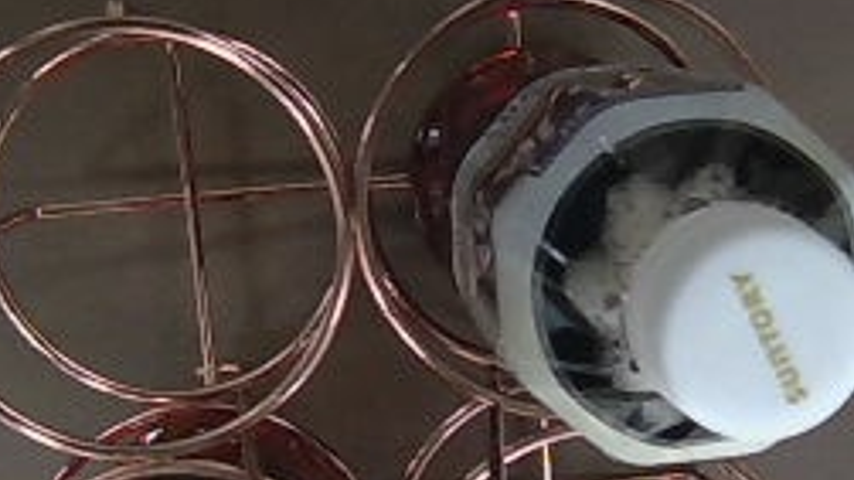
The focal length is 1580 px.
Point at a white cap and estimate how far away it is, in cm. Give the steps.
Location: (750, 318)
Edges: (651, 248), (849, 397)
Span in the image = sqrt((849 - 651)^2 + (397 - 248)^2) = 248 px
True span: about 3.8 cm
Depth = focal length * true span / span in the image = 1580 * 3.8 / 248 = 24.2 cm
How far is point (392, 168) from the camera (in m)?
0.426
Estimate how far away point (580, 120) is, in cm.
27.5
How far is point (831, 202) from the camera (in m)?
0.255
